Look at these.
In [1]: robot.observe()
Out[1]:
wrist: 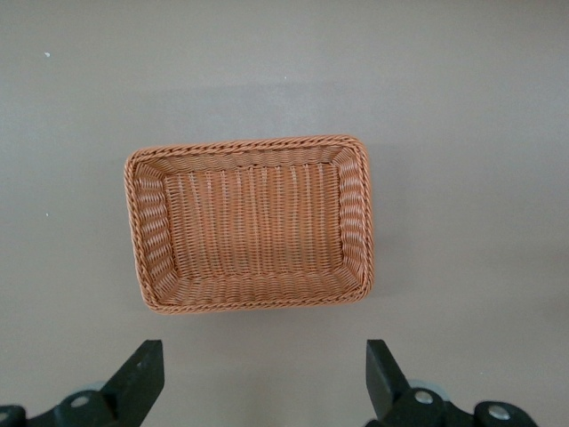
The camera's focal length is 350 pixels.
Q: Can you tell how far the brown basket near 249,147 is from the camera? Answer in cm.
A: About 47.7 centimeters
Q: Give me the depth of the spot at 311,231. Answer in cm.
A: About 55.0 centimeters
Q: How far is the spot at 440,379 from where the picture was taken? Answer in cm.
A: About 59.6 centimeters
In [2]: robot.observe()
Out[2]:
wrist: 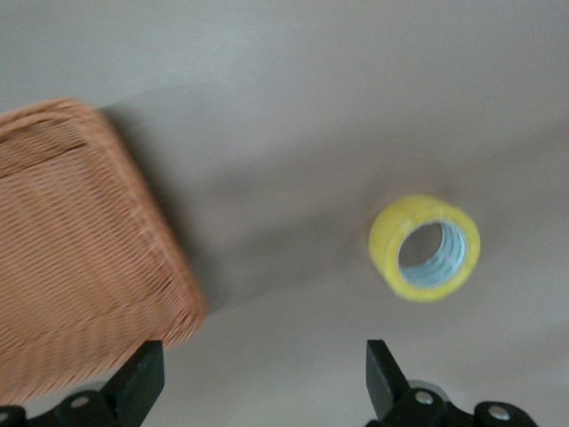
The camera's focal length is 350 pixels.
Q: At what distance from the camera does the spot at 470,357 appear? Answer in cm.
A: About 47.4 centimeters
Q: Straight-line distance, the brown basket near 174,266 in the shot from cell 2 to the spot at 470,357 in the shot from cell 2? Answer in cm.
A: About 42.0 centimeters
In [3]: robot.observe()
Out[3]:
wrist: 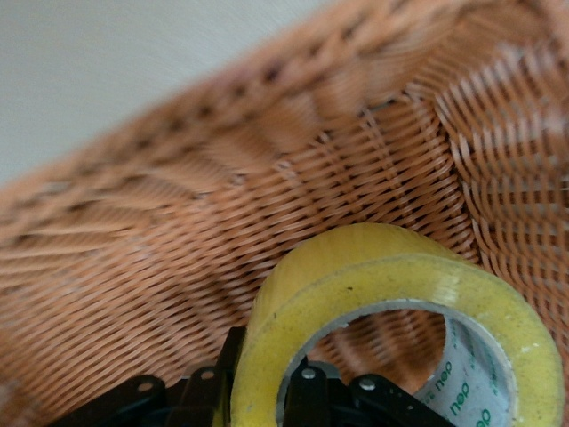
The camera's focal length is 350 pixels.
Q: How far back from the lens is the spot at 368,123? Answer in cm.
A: About 15.1 centimeters
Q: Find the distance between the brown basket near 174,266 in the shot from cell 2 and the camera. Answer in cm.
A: About 31.2 centimeters
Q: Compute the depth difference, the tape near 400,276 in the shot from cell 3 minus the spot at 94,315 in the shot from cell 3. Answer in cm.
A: About -8.3 centimeters
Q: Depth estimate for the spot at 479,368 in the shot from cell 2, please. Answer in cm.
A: About 48.1 centimeters
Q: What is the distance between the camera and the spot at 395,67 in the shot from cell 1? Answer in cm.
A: About 52.2 centimeters
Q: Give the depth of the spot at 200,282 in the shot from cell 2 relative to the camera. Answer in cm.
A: About 39.1 centimeters
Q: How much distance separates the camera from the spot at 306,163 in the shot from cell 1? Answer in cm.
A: About 53.1 centimeters
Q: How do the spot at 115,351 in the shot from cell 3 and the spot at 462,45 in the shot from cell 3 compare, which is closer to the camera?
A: The spot at 462,45 in the shot from cell 3
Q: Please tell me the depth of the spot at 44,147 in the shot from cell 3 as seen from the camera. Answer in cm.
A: About 15.9 centimeters
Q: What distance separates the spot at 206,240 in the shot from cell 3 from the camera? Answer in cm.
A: About 17.0 centimeters
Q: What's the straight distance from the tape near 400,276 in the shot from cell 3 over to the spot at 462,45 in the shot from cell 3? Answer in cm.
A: About 7.7 centimeters
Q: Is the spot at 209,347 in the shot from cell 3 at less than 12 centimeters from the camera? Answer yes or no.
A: No
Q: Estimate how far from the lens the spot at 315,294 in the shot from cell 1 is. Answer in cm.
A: About 51.2 centimeters
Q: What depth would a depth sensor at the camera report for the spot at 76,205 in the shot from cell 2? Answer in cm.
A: About 34.5 centimeters
